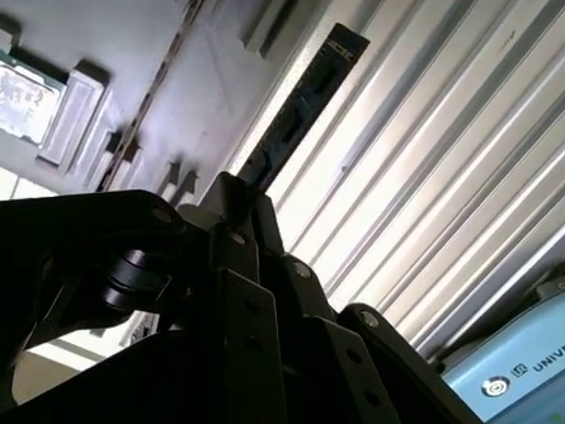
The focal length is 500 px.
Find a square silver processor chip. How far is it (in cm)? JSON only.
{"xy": [19, 99], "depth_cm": 24.8}
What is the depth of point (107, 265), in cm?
10.1
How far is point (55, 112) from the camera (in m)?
0.252
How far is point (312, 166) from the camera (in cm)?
28.2
